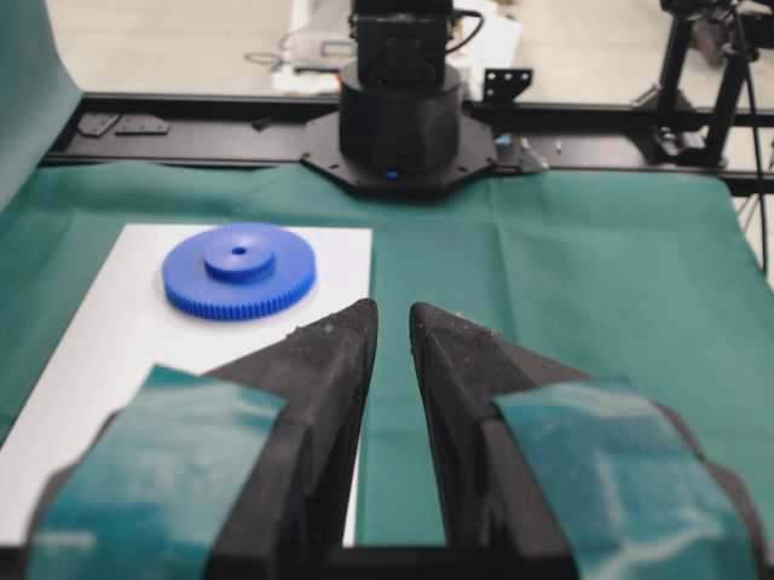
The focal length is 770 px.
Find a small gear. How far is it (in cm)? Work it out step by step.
Location: (240, 271)
Edge pixels: (164, 284), (314, 259)
Size in pixels = √((314 - 164)² + (284 - 259)²) = 152 px
Physical size ≈ 11.2 cm
Distance = focal length · physical size / size in pixels = 770 · 11.2 / 152 = 56.7 cm
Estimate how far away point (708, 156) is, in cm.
77.8
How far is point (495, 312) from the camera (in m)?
0.559
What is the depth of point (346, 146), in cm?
74.1
